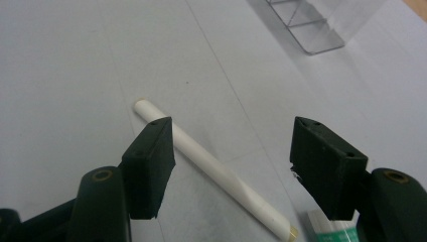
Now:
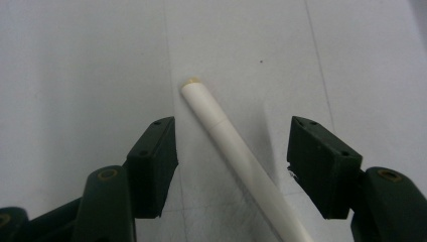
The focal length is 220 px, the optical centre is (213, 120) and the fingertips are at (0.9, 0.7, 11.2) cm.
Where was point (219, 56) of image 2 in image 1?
[157, 84]
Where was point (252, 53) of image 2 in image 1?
[180, 79]
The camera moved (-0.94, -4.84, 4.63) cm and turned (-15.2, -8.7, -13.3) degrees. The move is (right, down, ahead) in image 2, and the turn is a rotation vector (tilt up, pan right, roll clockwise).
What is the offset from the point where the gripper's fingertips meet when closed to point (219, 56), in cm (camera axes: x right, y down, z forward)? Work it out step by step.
In image 1: (157, 84)
Lens distortion: small
With the camera's turn undone = (157, 84) rotated by (15.2, 8.7, 13.3) degrees = (205, 13)
Disparity in y = 13 - 56 = -43 px
Pixels from centre = 13 - 120 = -107 px
Depth = (focal length * move down - pixels from centre * move ahead) / disparity = (220 * (-4.84) - (-107) * 4.63) / (-43) = (-1064.8 - (-495.41)) / (-43) = -569.39 / (-43) = 13.2 cm
Right of the camera = (x - centre x) * depth / focal length = (219 - 213) * 13.2 / 220 = 0.4 cm
Down from the camera = (y - centre y) * depth / focal length = (56 - 120) * 13.2 / 220 = -3.8 cm
From the fingertips = (right, down, depth) - fingertips = (0.4, -3.8, 13.2) - (0.9, 0.7, 11.2) = (-0.5, -4.5, 2.0) cm
Between the fingers? no
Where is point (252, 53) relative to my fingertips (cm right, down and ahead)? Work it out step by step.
In image 1: (180, 79)
Lens distortion: small
With the camera's turn undone = (180, 79) rotated by (15.2, 8.7, 13.3) degrees = (230, 12)
Disparity in y = 12 - 53 = -41 px
Pixels from centre = 12 - 120 = -108 px
Depth = (focal length * move down - pixels from centre * move ahead) / disparity = (220 * (-4.84) - (-108) * 4.63) / (-41) = (-1064.8 - (-500.04)) / (-41) = -564.76 / (-41) = 13.8 cm
Right of the camera = (x - centre x) * depth / focal length = (252 - 213) * 13.8 / 220 = 2.4 cm
Down from the camera = (y - centre y) * depth / focal length = (53 - 120) * 13.8 / 220 = -4.2 cm
From the fingertips = (right, down, depth) - fingertips = (2.4, -4.2, 13.8) - (0.9, 0.7, 11.2) = (1.5, -4.9, 2.6) cm
Between the fingers? no
